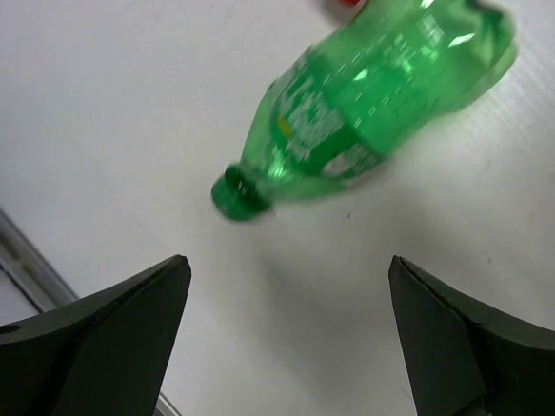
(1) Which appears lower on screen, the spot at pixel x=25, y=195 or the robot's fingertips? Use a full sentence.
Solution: The robot's fingertips are lower in the 2D image.
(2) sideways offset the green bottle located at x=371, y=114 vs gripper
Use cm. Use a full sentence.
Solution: I need to move sideways to line up with the green bottle located at x=371, y=114, and the move is 3.3cm right.
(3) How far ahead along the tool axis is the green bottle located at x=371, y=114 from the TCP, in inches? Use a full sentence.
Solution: The green bottle located at x=371, y=114 lies ahead of the gripper tips, along the gripper axis, by 1.9in.
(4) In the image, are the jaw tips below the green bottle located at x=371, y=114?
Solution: Yes.
